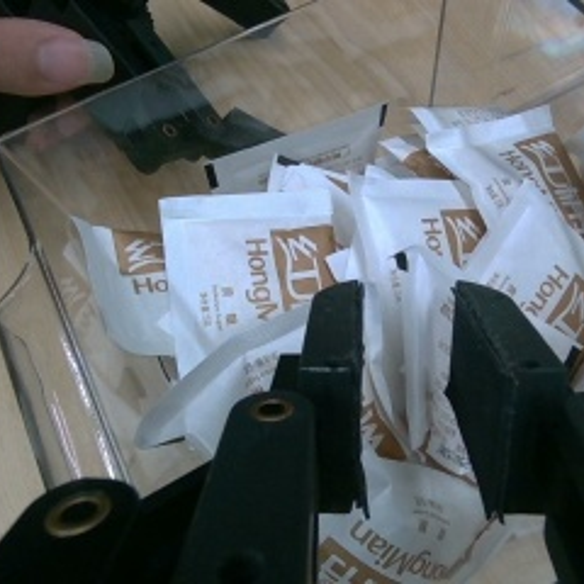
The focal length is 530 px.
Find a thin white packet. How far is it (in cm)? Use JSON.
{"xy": [249, 242], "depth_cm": 15.1}
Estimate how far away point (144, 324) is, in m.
0.144
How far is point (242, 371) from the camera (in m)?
0.122
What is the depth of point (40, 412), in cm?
10.4
